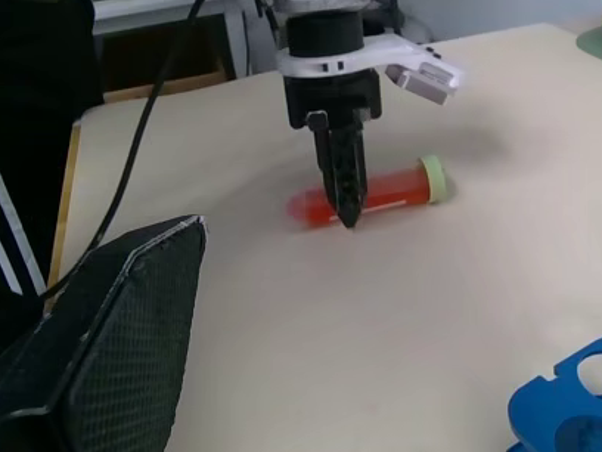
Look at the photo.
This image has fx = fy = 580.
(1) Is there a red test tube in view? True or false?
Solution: true
